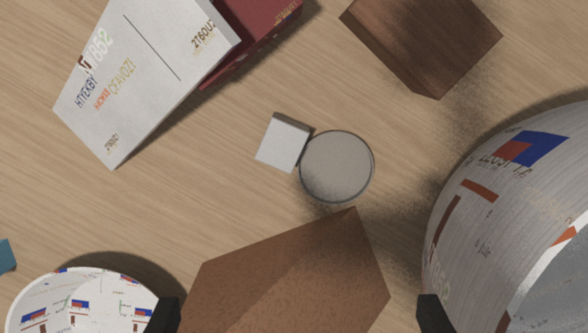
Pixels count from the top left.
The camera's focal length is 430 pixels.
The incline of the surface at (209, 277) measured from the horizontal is 90°.
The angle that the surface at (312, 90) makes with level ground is 0°.
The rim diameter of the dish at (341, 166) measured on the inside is 56 millimeters.
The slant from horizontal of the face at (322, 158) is 0°.
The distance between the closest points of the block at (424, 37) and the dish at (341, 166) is 52 millimeters.
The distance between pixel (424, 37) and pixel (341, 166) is 119 millimeters.
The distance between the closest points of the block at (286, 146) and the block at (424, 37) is 72 millimeters.
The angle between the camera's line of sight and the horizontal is 75°.
